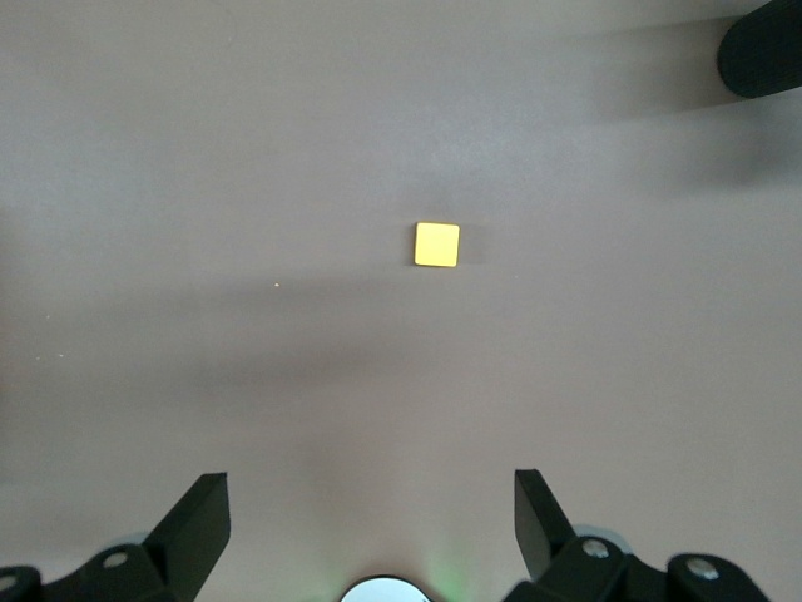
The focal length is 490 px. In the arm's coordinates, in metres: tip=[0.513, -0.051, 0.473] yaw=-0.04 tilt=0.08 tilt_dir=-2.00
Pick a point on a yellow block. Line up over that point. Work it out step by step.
Yellow block: pixel (435, 238)
Where the gripper would land: (402, 280)
Offset right in the picture: about 0.041 m
Offset up in the picture: about 0.057 m
Picture right, in the arm's axes = (cos(yaw), sin(yaw)) = (cos(-0.04), sin(-0.04)) = (0.999, -0.040)
Picture up, in the arm's axes = (-sin(yaw), cos(yaw)) = (0.040, 0.999)
Move = offset right * picture right + offset up * picture up = 0.041 * (0.999, -0.040) + 0.057 * (0.040, 0.999) = (0.043, 0.055) m
New position = tip + move = (0.513, -0.051) + (0.043, 0.055) = (0.556, 0.004) m
Length of the move = sqrt(0.043^2 + 0.055^2) = 0.070 m
Lined up before moving (within 0.02 m)? 0.070 >= 0.02, so no
